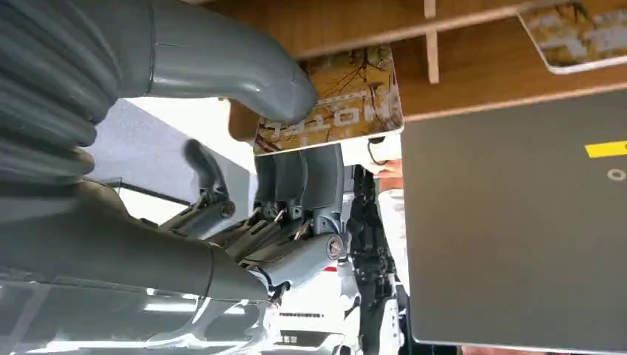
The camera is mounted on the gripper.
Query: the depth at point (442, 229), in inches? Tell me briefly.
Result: From the viewpoint of this photo, point (442, 229) is 9.9 inches away.
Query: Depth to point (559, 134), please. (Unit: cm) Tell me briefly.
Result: Point (559, 134) is at a depth of 25.8 centimeters.
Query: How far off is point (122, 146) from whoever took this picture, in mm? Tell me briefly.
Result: From the viewpoint of this photo, point (122, 146) is 2425 millimeters away.
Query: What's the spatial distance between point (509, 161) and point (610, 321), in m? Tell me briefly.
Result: The direct distance between point (509, 161) and point (610, 321) works out to 0.123 meters.
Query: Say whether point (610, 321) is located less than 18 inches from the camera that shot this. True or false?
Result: true
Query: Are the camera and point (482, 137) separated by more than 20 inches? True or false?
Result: false
